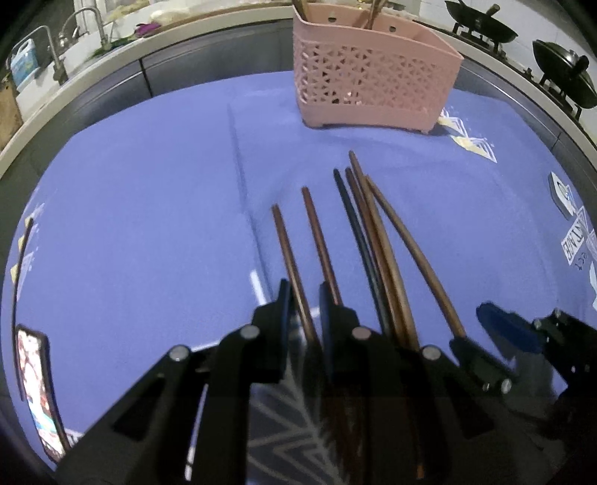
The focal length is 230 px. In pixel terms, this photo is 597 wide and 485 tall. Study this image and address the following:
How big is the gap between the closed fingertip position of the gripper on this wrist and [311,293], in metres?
0.006

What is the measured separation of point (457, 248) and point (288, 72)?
349 mm

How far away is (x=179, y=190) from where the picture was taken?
16.3 cm

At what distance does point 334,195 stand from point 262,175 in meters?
0.057

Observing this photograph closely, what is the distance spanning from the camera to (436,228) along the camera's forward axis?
0.507 feet

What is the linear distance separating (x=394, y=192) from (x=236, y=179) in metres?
0.124

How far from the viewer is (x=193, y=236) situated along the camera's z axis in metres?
0.143

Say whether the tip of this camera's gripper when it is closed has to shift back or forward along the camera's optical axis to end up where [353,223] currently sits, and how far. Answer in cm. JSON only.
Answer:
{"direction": "forward", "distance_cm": 2.0}

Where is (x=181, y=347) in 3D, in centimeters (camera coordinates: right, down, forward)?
(-4.3, 4.0, 6.7)

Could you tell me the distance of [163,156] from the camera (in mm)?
186

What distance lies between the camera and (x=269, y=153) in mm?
184

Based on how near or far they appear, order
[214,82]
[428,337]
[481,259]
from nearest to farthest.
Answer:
1. [428,337]
2. [481,259]
3. [214,82]

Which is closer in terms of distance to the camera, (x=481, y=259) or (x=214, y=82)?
(x=481, y=259)

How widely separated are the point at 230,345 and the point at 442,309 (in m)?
0.128

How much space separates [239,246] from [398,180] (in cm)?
13.5

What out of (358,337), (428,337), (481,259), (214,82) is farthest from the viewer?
(214,82)

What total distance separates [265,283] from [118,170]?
0.206m

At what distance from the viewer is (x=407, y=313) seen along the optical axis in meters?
0.119

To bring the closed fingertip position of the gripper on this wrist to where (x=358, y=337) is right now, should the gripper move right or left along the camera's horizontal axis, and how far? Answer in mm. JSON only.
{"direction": "right", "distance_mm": 20}

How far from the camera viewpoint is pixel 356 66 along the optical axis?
0.151 metres

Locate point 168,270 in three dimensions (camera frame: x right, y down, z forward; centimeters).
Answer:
(-8.7, 2.2, 13.0)

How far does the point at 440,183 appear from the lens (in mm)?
179

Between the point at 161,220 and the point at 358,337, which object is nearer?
the point at 358,337

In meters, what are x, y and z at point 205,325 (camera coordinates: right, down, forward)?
(-0.055, 0.051, 0.116)

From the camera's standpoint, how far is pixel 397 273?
131mm

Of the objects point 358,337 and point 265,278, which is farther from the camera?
point 265,278

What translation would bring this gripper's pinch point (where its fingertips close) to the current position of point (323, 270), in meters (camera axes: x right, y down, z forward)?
(0.013, -0.015, 0.004)
